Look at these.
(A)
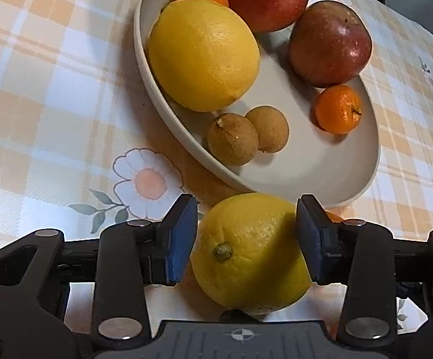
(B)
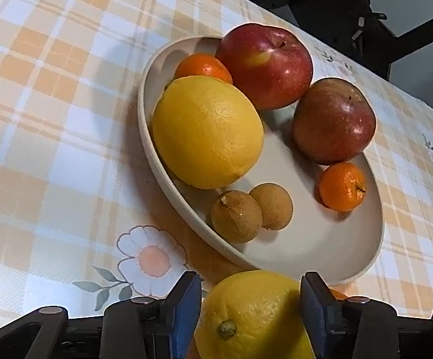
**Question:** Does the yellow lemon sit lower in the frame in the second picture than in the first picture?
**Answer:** yes

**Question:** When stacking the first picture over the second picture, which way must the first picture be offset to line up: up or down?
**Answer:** down

